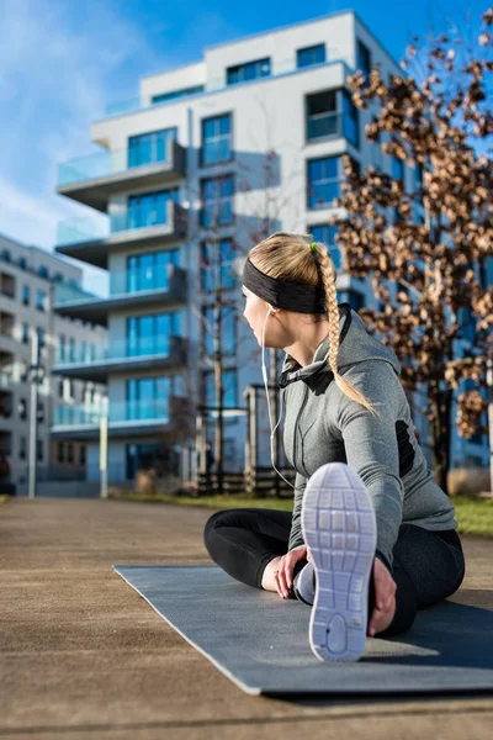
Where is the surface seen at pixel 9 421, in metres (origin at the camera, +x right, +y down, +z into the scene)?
(-14.59, 3.15, 54.28)

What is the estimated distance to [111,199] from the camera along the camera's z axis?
37.7 meters

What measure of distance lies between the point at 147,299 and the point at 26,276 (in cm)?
2649

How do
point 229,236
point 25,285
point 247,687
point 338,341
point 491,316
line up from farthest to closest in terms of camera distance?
point 25,285 → point 229,236 → point 491,316 → point 338,341 → point 247,687

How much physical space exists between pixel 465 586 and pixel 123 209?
3545cm

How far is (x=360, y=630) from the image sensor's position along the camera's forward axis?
5.80 feet

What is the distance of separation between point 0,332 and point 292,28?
29.2m

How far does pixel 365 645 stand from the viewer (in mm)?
1936

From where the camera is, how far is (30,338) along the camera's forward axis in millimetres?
57938

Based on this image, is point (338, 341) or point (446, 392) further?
point (446, 392)

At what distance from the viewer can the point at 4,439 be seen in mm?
53750

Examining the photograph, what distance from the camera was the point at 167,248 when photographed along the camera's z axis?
36062 millimetres

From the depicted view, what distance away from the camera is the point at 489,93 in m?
13.1

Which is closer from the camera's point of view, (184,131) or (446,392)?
(446,392)

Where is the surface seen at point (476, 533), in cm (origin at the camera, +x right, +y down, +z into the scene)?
(170, 121, 654)

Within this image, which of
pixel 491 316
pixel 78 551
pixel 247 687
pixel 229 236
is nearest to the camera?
pixel 247 687

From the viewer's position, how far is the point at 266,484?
18.0 meters

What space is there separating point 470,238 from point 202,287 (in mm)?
20328

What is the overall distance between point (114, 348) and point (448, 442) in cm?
2389

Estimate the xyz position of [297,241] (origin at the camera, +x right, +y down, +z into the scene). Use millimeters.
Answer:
(149, -375, 2566)

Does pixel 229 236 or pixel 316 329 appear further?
pixel 229 236

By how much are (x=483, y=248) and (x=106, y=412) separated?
2459 cm

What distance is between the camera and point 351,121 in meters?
32.9
